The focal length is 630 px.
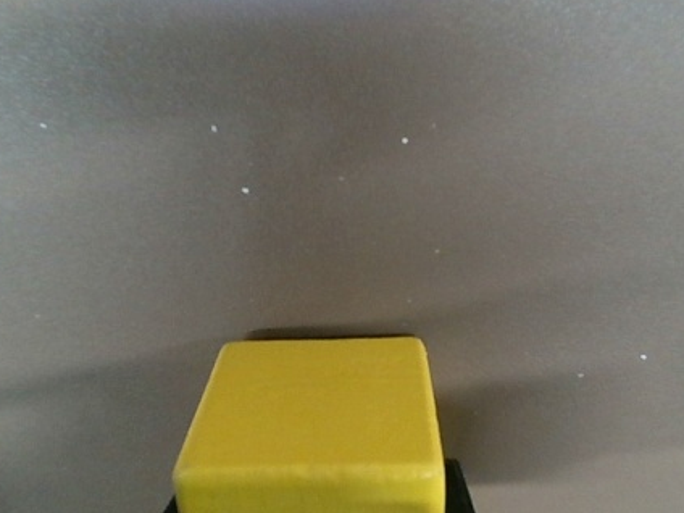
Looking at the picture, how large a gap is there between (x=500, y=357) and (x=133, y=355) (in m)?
0.098

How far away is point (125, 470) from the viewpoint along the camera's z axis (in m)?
0.185

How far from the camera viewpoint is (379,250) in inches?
6.00

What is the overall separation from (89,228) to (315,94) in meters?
0.066

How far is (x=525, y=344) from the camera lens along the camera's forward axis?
157 mm

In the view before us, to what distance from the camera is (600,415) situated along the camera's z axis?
16.3 cm

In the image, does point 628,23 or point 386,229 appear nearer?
point 628,23

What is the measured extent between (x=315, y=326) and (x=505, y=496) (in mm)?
75

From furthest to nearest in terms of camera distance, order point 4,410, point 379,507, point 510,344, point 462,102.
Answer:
point 4,410 → point 510,344 → point 462,102 → point 379,507

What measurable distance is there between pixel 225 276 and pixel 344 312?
3.1 cm

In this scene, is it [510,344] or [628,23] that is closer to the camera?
[628,23]

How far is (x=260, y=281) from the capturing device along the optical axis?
0.519 feet

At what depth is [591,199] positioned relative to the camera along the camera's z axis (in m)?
0.142

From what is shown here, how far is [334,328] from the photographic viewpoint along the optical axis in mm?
161

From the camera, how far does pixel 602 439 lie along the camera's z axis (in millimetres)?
165

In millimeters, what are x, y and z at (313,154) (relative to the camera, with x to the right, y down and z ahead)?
(-6, -24, 145)

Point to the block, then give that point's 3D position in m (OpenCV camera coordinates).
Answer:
[316,473], at (-0.004, 0.039, 0.113)

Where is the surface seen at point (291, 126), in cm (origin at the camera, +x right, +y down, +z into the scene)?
(-1.1, -3.0, 14.3)
